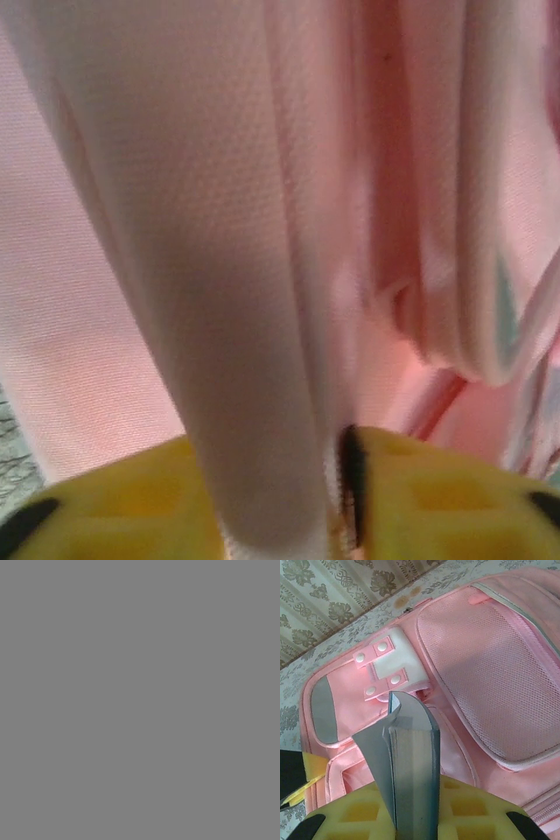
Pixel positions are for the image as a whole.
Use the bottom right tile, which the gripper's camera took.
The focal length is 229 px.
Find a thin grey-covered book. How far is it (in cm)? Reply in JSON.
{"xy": [410, 752], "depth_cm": 5.8}
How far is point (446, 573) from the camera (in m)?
0.504
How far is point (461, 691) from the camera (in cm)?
23.8
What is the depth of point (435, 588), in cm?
49.9
